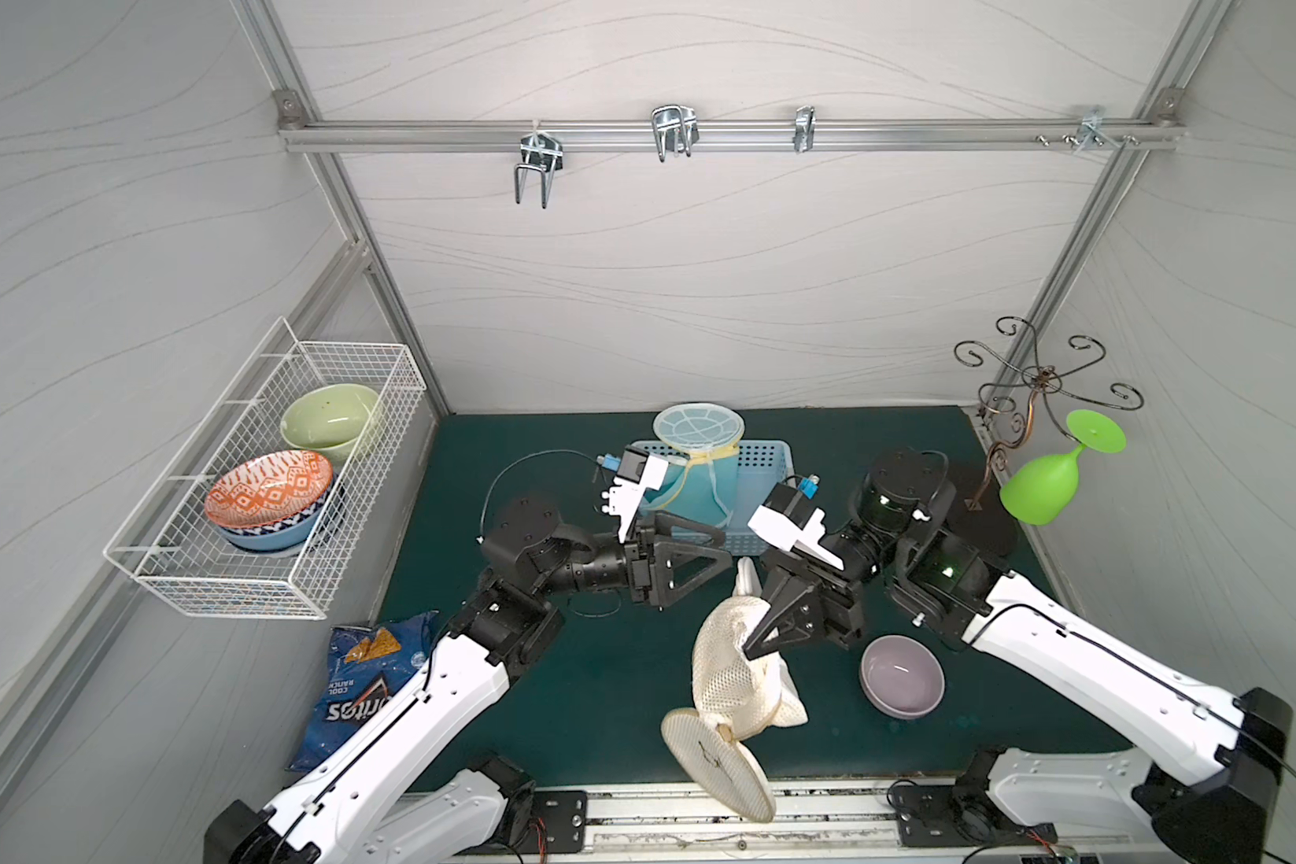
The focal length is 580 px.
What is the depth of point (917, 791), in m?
0.77
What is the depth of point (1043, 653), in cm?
46.1
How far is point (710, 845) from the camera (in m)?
0.74
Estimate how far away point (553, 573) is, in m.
0.55
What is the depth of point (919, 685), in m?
0.83
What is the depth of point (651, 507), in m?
0.98
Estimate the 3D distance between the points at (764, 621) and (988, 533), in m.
0.71
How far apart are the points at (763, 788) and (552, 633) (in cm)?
28.1
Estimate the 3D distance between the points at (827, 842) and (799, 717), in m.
0.35
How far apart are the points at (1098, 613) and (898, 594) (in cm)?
67.7
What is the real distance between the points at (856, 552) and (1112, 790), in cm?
30.5
